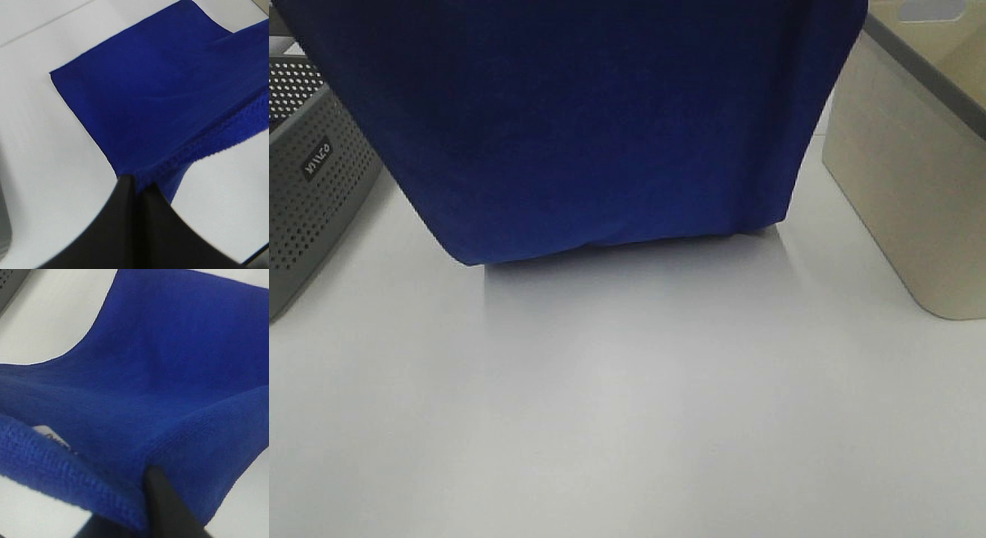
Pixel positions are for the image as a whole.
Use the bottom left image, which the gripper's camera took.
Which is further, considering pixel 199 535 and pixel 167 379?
pixel 167 379

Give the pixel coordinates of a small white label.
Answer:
[52, 436]

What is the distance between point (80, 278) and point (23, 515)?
1.205ft

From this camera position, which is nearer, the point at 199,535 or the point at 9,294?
the point at 199,535

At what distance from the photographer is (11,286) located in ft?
1.999

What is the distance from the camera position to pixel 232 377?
1.524ft

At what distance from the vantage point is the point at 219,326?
48.9 centimetres

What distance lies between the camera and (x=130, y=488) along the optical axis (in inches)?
3.98

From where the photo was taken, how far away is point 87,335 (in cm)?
54.3

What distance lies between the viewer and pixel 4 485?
54.2cm

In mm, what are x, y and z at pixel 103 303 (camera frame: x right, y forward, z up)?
(-46, 556, 151)

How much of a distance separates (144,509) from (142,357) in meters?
0.417

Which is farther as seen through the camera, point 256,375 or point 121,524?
point 256,375

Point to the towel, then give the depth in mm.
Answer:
(211, 352), 480 mm

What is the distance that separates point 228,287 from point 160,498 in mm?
464

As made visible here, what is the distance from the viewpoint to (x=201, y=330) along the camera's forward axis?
0.493m

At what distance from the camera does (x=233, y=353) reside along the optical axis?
473 mm

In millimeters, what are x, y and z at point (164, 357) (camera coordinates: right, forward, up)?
(40, 494, 62)
